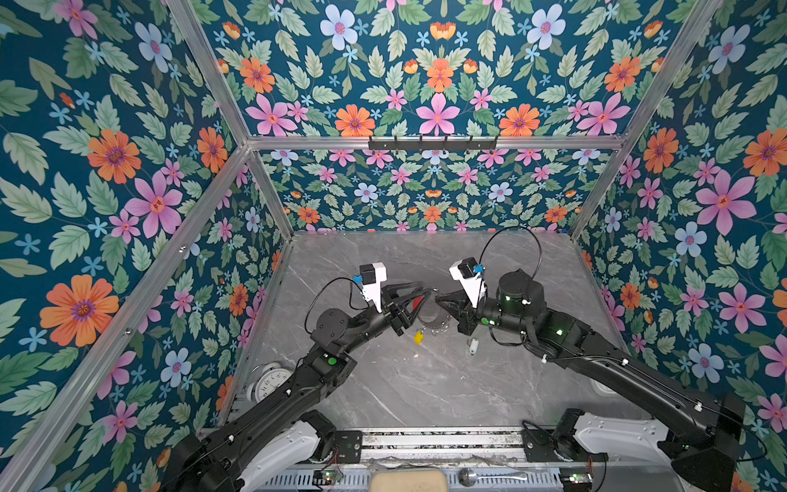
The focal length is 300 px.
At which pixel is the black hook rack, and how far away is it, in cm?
(396, 145), 93.6 cm
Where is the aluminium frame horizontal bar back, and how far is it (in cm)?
(254, 144), 94.5 cm
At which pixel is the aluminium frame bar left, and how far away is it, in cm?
(148, 294), 59.4 cm
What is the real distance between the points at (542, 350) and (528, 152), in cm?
73.3
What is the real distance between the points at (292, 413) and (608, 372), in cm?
51.4
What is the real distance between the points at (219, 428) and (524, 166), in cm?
106.0
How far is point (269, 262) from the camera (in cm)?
115.0
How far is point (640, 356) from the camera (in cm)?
92.1
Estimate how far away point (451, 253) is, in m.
1.168
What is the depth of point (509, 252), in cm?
117.0
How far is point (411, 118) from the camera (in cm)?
90.1
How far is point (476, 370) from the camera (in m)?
0.882
